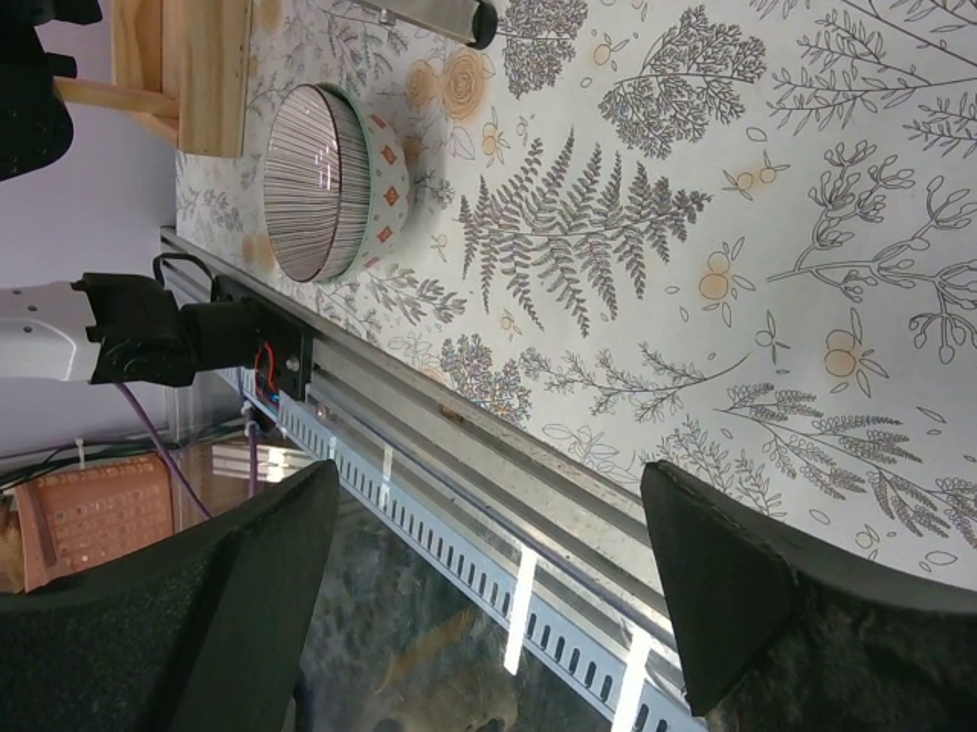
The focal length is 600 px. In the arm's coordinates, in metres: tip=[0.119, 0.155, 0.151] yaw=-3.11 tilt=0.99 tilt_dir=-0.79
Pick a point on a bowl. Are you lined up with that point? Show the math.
Bowl: pixel (310, 214)
Where the gripper would land if lowered vertically: (747, 365)
Offset right in the image ≈ -0.287 m
Offset up in the image ≈ 0.070 m
Image right, in the arm's axes = (cos(yaw), sin(yaw)) = (cos(-3.11), sin(-3.11)) = (-1.000, -0.032)
Image up, in the arm's axes = (-sin(yaw), cos(yaw)) = (0.032, -1.000)
Move = offset right × image right + offset up × image up = -0.287 × (-1.000, -0.032) + 0.070 × (0.032, -1.000) = (0.289, -0.061) m
New position = tip + move = (0.119, 0.155) + (0.289, -0.061) = (0.408, 0.094) m
Length of the move = √(0.289² + (-0.061)²) = 0.295 m
Lined up (within 0.02 m)? 0.295 ≥ 0.02, so no
